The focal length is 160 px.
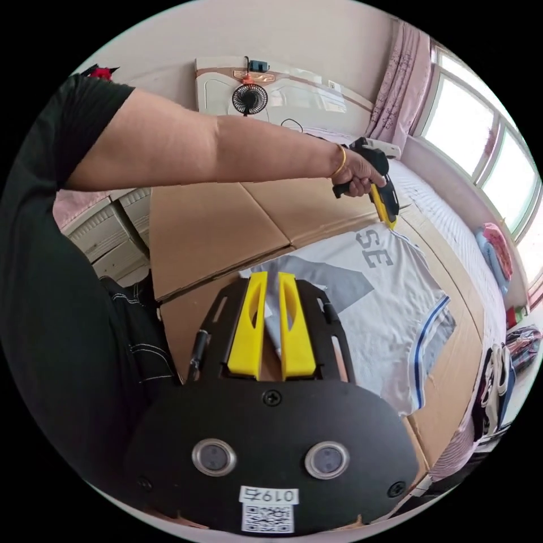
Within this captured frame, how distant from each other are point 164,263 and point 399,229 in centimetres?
70.7

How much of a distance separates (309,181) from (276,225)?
0.321 meters

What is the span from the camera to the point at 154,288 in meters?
0.273

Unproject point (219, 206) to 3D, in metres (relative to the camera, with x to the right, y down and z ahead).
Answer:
(-0.146, -0.192, 0.407)

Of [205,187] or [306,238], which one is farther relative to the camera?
[205,187]

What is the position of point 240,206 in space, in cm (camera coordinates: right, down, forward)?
(-8.8, -19.1, 41.3)

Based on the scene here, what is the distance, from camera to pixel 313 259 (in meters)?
0.334

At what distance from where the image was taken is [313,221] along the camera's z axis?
1.374 feet

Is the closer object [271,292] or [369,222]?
[271,292]

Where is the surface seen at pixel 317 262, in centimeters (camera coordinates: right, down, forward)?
(9.8, -2.7, 33.2)

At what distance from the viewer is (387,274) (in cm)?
34.4

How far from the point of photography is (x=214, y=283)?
0.972 feet

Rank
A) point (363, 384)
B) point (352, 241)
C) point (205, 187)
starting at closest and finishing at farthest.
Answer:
1. point (363, 384)
2. point (352, 241)
3. point (205, 187)

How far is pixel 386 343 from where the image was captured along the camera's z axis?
0.257 meters

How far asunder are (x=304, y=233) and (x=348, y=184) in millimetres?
166

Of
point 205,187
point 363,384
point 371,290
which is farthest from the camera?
point 205,187

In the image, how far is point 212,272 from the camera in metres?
0.303

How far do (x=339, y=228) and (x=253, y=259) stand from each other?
271 mm

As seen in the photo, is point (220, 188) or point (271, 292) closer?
point (271, 292)

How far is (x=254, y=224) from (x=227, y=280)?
16.4 cm

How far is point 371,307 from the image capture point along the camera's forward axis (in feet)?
0.965

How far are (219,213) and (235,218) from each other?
0.048 metres

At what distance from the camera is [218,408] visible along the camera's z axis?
1.58 inches
